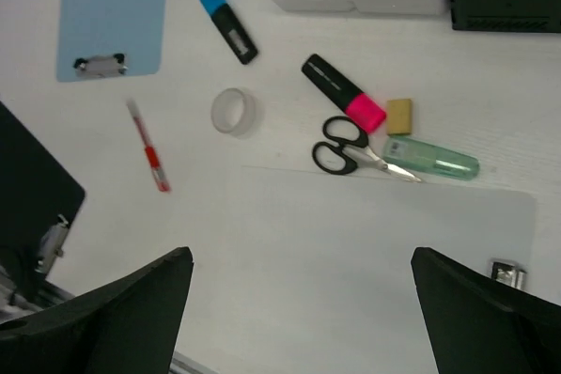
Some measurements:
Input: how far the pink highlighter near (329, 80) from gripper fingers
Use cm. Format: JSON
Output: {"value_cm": 26.6}
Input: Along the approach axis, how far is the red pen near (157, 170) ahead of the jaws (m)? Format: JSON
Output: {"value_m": 0.267}
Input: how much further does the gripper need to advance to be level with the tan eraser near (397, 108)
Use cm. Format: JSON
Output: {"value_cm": 21.2}
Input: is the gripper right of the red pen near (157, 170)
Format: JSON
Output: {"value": true}
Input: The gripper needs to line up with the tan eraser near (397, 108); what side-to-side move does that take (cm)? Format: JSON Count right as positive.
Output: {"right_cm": 9.0}
